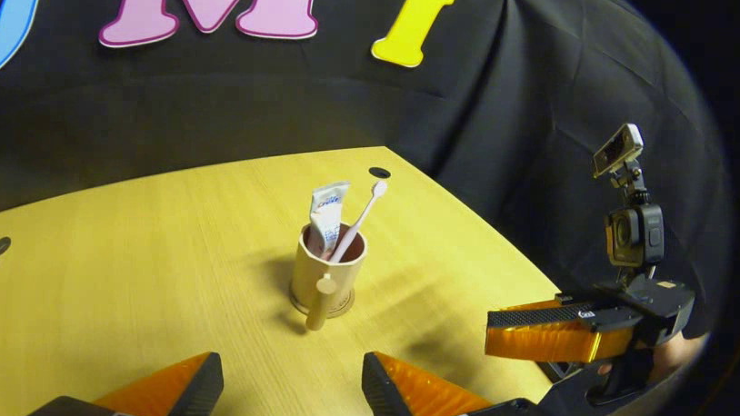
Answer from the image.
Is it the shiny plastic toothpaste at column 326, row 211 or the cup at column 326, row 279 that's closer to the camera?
the cup
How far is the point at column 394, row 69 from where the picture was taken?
59.4 cm
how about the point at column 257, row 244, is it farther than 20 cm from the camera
yes
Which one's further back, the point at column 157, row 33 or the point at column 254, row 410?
the point at column 157, row 33
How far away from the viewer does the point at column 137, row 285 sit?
27.7 cm
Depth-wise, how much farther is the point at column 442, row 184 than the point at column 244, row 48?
61.3 cm
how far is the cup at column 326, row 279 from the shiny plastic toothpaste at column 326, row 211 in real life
8.4 cm
